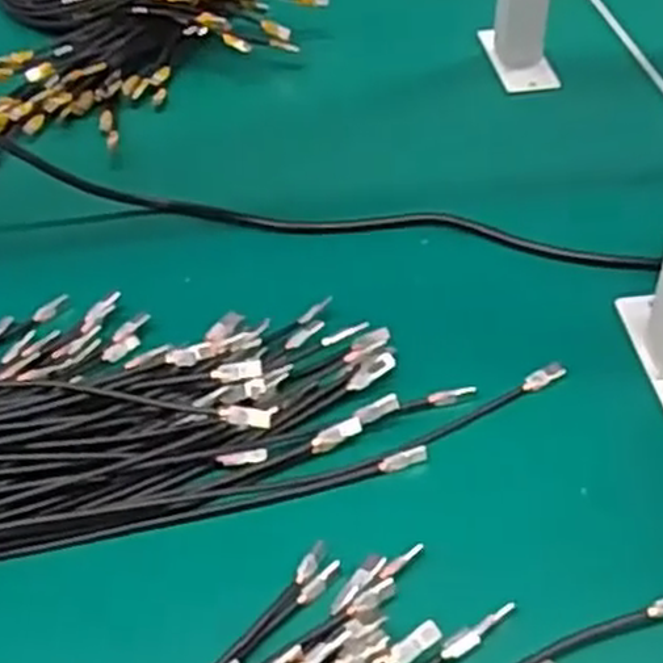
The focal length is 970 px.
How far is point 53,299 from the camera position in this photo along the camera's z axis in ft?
1.86

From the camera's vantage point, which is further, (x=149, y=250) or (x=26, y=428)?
(x=149, y=250)

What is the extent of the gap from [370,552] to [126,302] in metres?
0.22

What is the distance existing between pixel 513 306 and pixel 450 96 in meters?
0.24

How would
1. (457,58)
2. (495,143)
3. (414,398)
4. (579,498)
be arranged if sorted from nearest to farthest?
(579,498) < (414,398) < (495,143) < (457,58)

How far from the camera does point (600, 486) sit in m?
0.45

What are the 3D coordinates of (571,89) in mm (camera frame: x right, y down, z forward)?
(176, -177, 722)

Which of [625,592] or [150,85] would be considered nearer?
[625,592]

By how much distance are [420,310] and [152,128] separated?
28.5cm

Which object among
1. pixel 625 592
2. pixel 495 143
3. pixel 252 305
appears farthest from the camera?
pixel 495 143

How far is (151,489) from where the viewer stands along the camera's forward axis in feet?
1.50

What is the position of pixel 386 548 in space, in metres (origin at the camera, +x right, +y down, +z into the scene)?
(0.025, 0.097, 0.430)

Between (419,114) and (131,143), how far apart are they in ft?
0.69

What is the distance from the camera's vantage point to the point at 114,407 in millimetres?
466

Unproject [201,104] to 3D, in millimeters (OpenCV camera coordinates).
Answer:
(-99, -173, 739)

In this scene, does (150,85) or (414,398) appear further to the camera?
(150,85)

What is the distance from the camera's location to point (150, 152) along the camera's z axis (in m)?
0.69

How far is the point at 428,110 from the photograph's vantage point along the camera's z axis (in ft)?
2.37

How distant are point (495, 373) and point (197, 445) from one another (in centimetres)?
15.8

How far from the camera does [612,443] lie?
0.47 m

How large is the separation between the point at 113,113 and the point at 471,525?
45.1 cm

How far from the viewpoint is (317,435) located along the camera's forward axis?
0.47 m

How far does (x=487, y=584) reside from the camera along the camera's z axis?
0.41m
